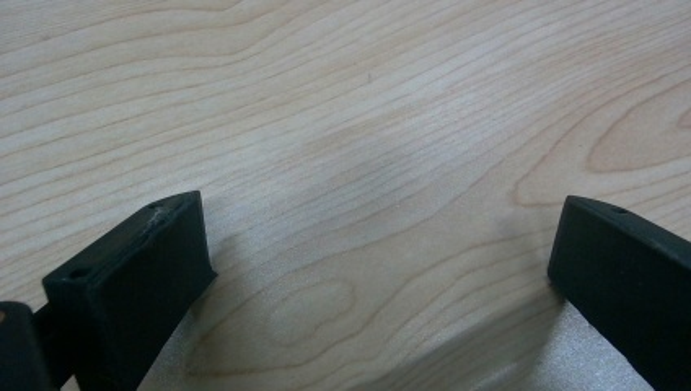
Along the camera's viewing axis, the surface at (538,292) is 0.093 m out.
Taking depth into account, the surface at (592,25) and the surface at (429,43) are 0.065 m apart.
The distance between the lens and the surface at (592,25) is 0.136 m.
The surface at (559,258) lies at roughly 0.082 m from the camera.
